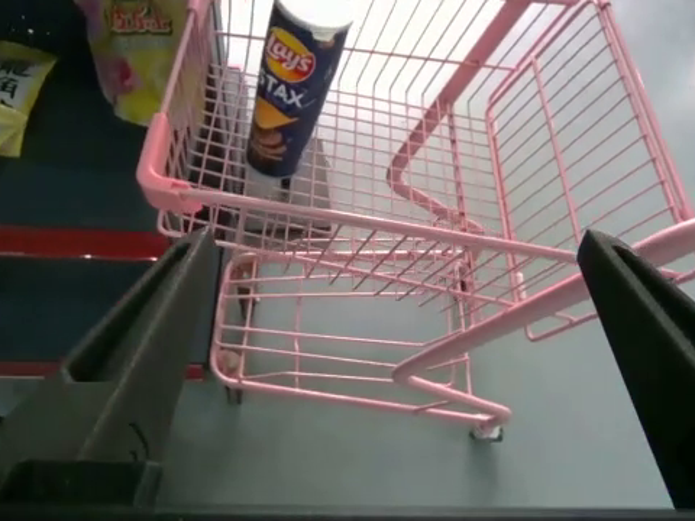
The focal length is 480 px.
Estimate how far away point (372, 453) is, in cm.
102.5
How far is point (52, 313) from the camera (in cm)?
91.2
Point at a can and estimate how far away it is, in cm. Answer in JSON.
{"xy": [310, 22], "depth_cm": 37.9}
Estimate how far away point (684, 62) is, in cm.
195.7
